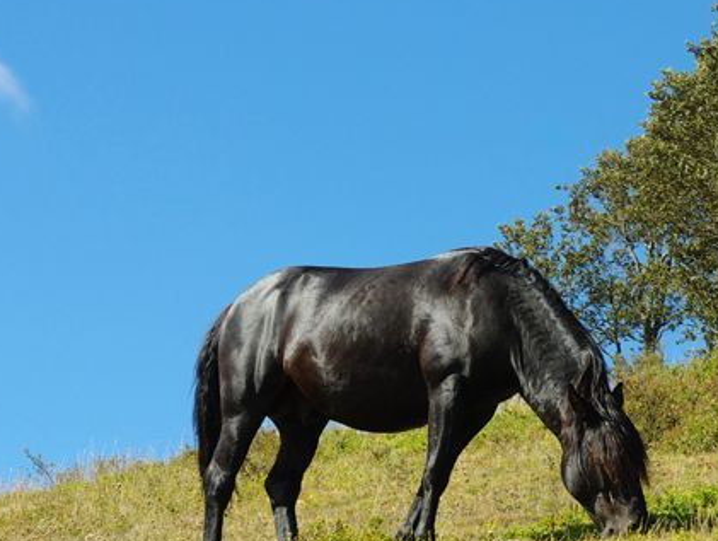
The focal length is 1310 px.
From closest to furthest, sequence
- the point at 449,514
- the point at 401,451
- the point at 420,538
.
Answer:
the point at 420,538 → the point at 449,514 → the point at 401,451

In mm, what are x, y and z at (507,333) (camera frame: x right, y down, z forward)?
(1454, 619, 12740)

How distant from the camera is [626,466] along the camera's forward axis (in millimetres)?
11895

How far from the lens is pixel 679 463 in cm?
1781

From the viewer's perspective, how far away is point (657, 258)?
153 feet

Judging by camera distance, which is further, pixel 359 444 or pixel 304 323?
pixel 359 444

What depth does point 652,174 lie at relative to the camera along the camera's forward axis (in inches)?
1553

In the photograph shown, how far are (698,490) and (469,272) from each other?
13.4 feet

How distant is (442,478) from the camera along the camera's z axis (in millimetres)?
12262

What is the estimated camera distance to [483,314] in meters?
12.7

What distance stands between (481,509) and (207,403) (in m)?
4.36

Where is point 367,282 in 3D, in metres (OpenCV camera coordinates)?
(0.09, 0.13, 13.53)

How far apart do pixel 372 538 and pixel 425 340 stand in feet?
10.0

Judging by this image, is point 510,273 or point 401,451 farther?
point 401,451

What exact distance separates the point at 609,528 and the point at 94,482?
12.1 meters

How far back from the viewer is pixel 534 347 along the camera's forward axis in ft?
41.6

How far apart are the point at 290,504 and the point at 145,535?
15.8ft

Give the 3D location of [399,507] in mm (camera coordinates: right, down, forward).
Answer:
(556, 3232, 17728)

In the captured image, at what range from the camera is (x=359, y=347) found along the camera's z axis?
43.0ft

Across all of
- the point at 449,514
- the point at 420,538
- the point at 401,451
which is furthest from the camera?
the point at 401,451

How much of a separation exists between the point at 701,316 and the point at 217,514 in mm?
32440

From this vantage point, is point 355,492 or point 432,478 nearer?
point 432,478

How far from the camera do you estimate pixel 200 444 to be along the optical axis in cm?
1432
